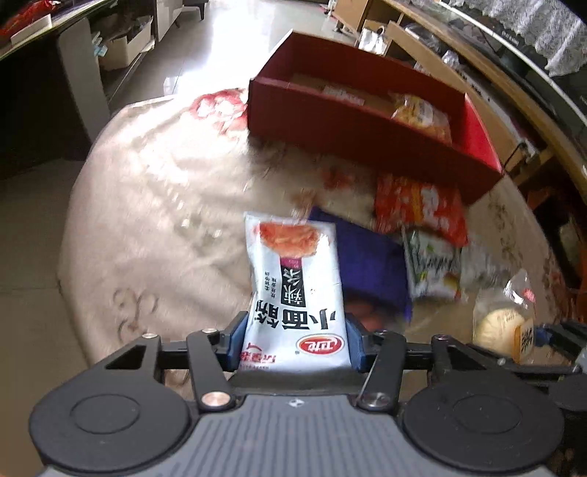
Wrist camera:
Point (324, 362) sits 12.0 cm from the camera.
The distance from the camera to point (271, 27) is 110.4 cm.
Depth-wise, of point (433, 452) and point (360, 55), the nearer is point (433, 452).
The distance separating point (247, 365) and point (271, 27) is roughly 162.8 cm.
Measured from the camera, point (498, 276) is 23.3 cm away.
The distance from the camera to point (364, 256) comes out to 20.2 cm.
The image puts point (247, 365) at a depth of 11.9 cm.
